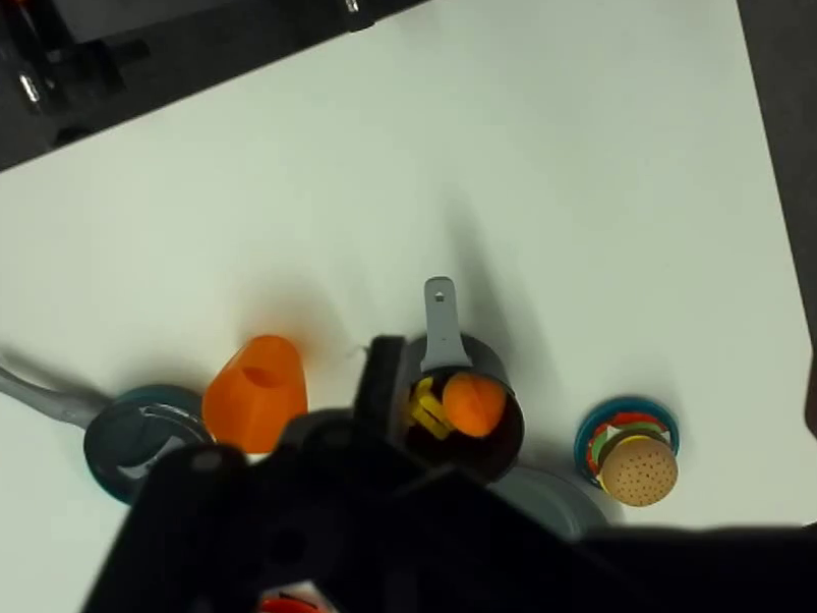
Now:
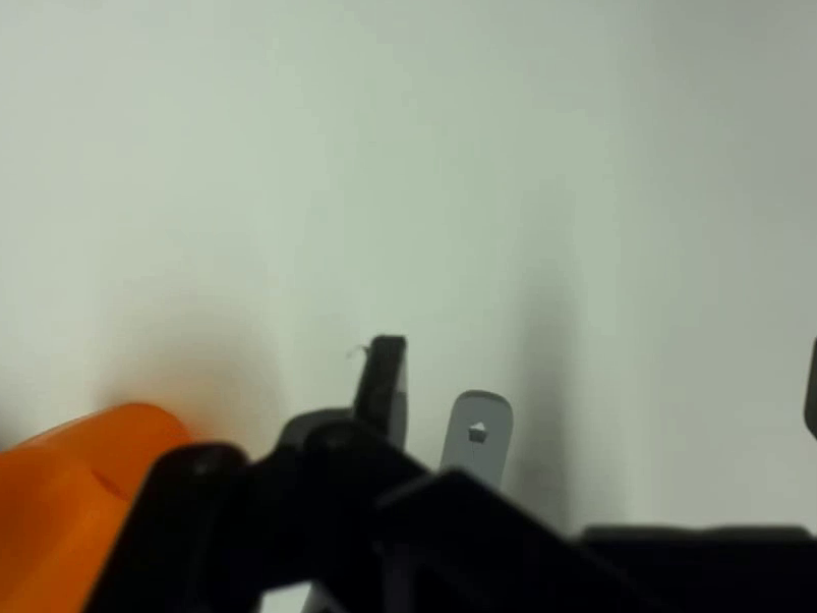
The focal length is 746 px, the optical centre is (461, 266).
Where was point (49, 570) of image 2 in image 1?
[253, 428]
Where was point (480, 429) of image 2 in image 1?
[440, 295]
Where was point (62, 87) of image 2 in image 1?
[167, 183]
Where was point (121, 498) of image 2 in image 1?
[272, 388]
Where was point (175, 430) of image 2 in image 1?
[287, 345]
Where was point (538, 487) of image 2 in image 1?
[488, 317]
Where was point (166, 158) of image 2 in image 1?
[235, 204]
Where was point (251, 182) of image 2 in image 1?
[285, 204]
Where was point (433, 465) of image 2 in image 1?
[429, 322]
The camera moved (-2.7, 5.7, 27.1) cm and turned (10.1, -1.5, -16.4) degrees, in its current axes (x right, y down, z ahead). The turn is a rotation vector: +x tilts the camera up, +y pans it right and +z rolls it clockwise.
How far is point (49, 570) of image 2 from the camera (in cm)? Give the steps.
Match in image 1: (253, 428)
Lens distortion: small
With the camera's turn undone = (253, 428) rotated by (-10.1, 1.5, 16.4) degrees = (206, 502)
Parallax in x = 206 − 49 = 157 px
Pixels from centre = 206 − 461 = -255 px
Depth = (focal length × move right − pixels from centre × move ahead) ÷ parallax = (746 × (-2.7) − (-255) × 27.1) ÷ 157 = (-2014.2 − (-6910.5)) ÷ 157 = 4896.3 ÷ 157 = 31.2 cm
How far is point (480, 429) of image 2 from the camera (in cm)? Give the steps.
Match in image 1: (440, 295)
Lens distortion: small
With the camera's turn undone = (440, 295) rotated by (-10.1, 1.5, 16.4) degrees = (433, 423)
Parallax in x = 433 − 480 = -47 px
Pixels from centre = 433 − 461 = -28 px
Depth = (focal length × move right − pixels from centre × move ahead) ÷ parallax = (746 × (-2.7) − (-28) × 27.1) ÷ (-47) = (-2014.2 − (-758.8)) ÷ (-47) = -1255.4 ÷ (-47) = 26.7 cm
